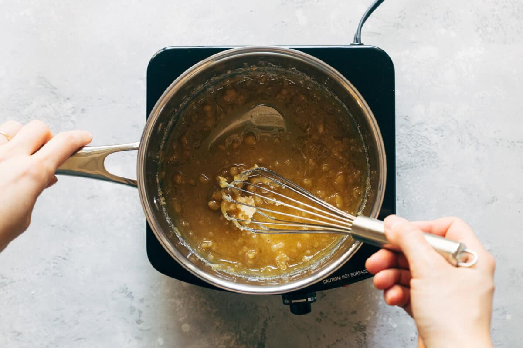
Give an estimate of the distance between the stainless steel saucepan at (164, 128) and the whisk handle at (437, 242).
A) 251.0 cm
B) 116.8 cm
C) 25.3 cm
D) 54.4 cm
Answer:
C) 25.3 cm
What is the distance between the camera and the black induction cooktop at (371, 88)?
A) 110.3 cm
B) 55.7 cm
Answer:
B) 55.7 cm
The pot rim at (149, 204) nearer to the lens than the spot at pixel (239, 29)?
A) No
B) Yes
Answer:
B) Yes
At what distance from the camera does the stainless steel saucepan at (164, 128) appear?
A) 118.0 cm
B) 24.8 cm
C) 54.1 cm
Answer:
C) 54.1 cm
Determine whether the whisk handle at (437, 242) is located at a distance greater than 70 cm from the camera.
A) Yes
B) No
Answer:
B) No
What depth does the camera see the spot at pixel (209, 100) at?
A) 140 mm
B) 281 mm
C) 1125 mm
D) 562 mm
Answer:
D) 562 mm
